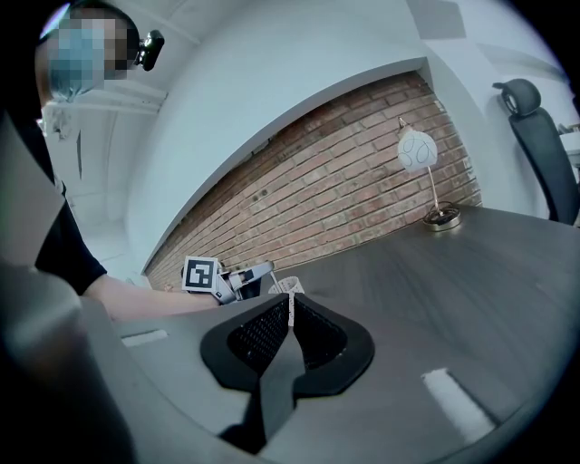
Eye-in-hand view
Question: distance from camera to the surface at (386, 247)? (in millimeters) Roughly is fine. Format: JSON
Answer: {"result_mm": 448}

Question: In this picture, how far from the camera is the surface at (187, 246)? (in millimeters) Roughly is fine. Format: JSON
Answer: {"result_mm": 1168}

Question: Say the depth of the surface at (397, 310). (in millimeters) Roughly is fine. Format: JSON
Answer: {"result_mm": 204}

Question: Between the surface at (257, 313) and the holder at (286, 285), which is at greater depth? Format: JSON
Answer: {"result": "holder at (286, 285)"}

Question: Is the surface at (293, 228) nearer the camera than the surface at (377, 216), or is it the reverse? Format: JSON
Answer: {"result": "surface at (377, 216)"}

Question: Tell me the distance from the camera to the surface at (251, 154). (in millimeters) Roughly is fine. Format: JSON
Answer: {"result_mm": 715}

